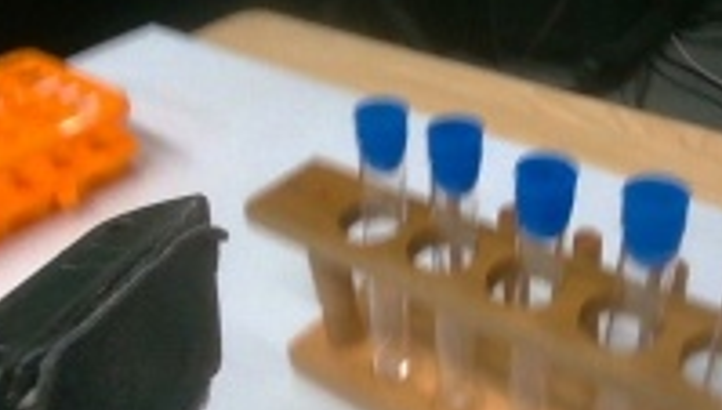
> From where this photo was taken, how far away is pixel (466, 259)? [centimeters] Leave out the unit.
23.8
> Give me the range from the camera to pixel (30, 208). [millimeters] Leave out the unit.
459
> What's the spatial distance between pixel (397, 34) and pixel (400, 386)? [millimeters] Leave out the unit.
1453
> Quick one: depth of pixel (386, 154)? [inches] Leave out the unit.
9.3
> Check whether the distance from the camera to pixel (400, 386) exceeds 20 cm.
yes
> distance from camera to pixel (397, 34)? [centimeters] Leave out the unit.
168.0
